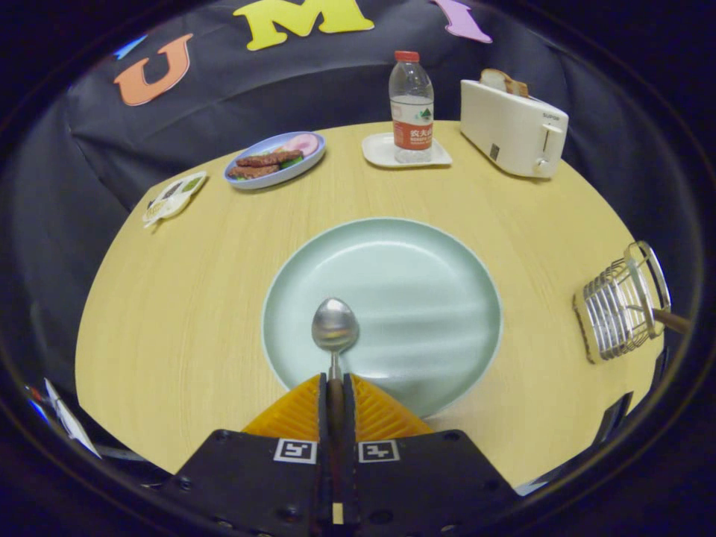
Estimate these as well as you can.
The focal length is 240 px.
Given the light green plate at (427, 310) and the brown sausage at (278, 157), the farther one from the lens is the brown sausage.
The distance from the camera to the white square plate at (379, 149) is 38.8 cm.
